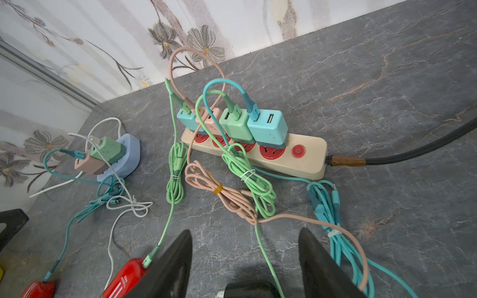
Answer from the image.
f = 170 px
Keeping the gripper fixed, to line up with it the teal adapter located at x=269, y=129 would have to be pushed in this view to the left.
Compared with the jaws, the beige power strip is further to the right in the image.
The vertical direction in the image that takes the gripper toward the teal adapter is up.
